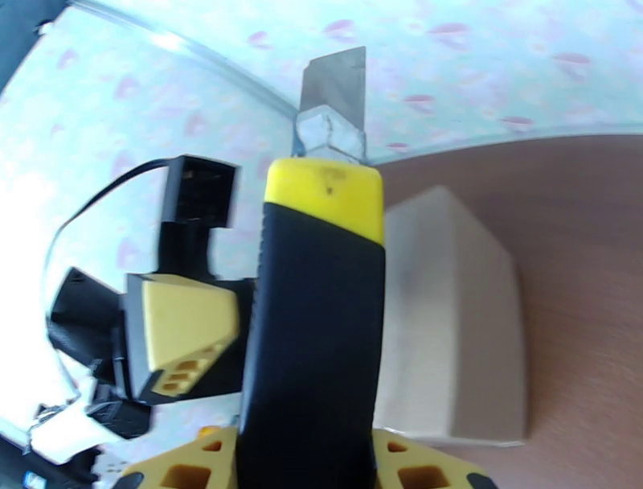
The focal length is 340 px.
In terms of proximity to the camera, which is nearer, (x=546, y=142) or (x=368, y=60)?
(x=546, y=142)

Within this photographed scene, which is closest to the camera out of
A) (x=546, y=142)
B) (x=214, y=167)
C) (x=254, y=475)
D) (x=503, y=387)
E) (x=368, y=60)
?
(x=254, y=475)

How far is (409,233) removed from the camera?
31.9 centimetres

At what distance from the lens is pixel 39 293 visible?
1.814 ft

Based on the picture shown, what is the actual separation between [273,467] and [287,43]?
2.220 feet

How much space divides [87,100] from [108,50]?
5.49 inches

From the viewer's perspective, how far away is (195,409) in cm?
70.1

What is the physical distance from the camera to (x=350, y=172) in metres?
0.083

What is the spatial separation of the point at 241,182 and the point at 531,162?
1.970ft

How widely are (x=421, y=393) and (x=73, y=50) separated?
93.1 cm

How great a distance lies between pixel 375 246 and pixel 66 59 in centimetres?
87.1

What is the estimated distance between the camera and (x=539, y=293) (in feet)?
1.081

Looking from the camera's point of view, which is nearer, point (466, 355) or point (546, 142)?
point (466, 355)

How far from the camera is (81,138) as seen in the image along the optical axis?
0.562 m

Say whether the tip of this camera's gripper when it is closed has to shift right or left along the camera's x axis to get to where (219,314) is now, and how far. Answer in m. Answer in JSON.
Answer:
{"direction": "left", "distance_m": 0.035}

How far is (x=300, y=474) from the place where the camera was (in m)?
0.074

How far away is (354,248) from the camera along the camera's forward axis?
0.082m

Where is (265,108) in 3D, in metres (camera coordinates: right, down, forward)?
(-0.108, -0.393, 0.749)

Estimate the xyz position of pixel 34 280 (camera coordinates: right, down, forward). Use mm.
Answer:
(-600, 21, 544)

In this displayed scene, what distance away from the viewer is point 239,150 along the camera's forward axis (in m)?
0.735

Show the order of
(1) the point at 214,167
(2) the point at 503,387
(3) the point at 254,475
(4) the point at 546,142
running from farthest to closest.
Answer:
1. (4) the point at 546,142
2. (2) the point at 503,387
3. (1) the point at 214,167
4. (3) the point at 254,475

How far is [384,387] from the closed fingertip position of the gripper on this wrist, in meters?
0.189

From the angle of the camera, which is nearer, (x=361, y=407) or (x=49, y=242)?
(x=361, y=407)

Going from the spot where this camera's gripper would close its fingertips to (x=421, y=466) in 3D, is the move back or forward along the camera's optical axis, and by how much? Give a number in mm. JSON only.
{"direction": "back", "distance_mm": 23}

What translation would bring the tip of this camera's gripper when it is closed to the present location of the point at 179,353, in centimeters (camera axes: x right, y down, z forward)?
(-4.8, -2.0, 2.1)

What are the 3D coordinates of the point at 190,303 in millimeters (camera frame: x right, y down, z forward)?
(-43, 12, 116)

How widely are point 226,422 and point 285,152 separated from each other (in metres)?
0.668
